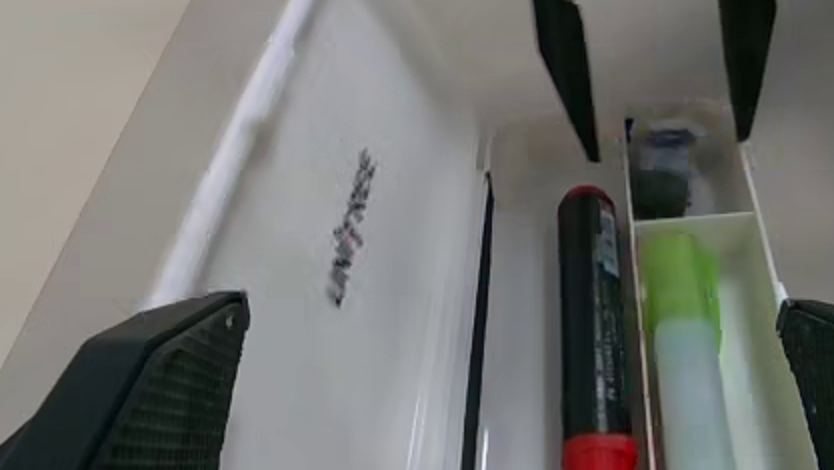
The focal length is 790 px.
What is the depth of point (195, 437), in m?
0.082
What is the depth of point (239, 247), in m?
0.157
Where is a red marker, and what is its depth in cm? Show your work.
Pixel: (595, 385)
Endpoints: (562, 386), (630, 385)
Span in the image = sqrt((630 - 562)^2 + (386 - 385)^2) = 68 px
True span: about 1.8 cm
Distance = focal length * true span / span in the image = 790 * 1.8 / 68 = 20.9 cm
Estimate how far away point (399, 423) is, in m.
0.205
